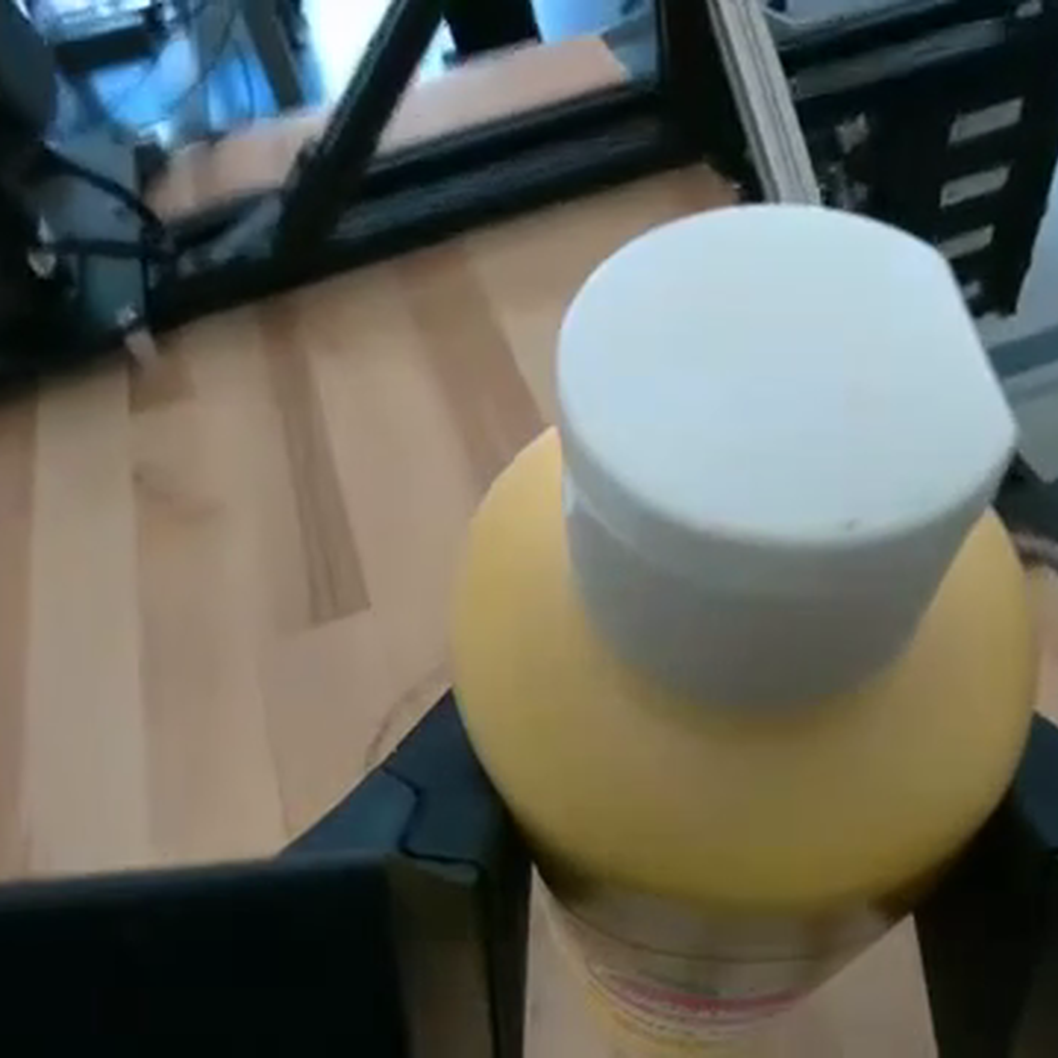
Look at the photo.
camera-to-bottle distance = 5.9 cm
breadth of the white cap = 2.5 cm
